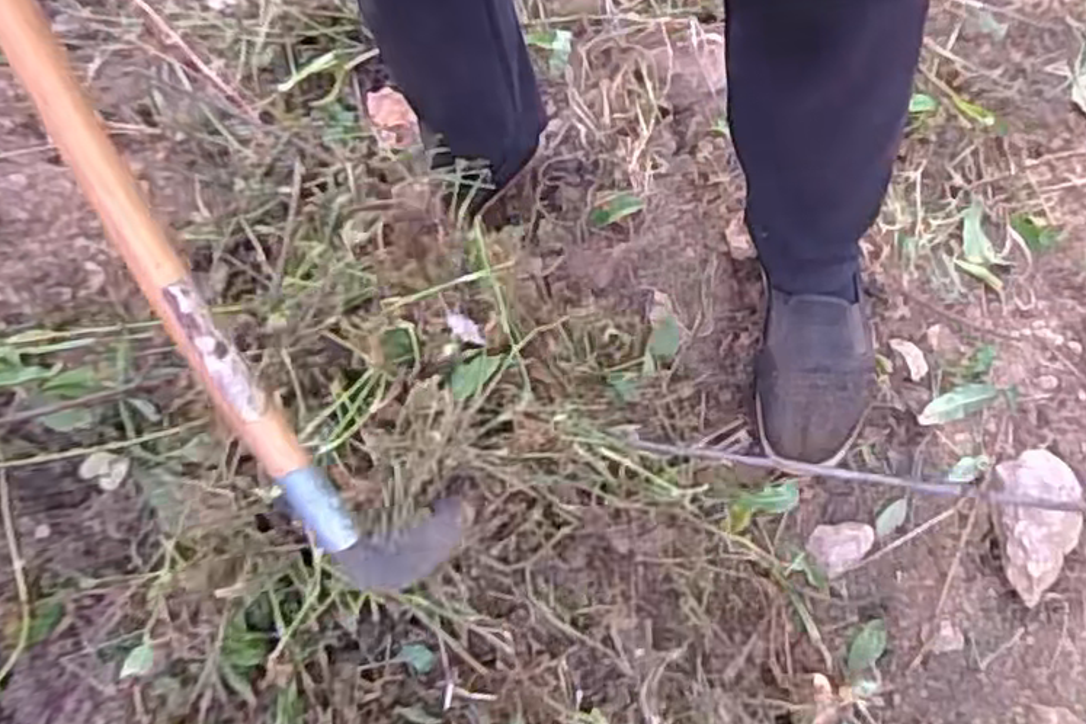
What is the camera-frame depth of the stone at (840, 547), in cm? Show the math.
Opposite edges: (805, 544), (875, 544)
Real size across the view ≈ 5.7 cm
Size in the image = 875 − 805 = 70 px
Focal length ≈ 920 px
Distance = focal length × real size ÷ size in the image = 920 × 5.7 ÷ 70 = 74.9 cm
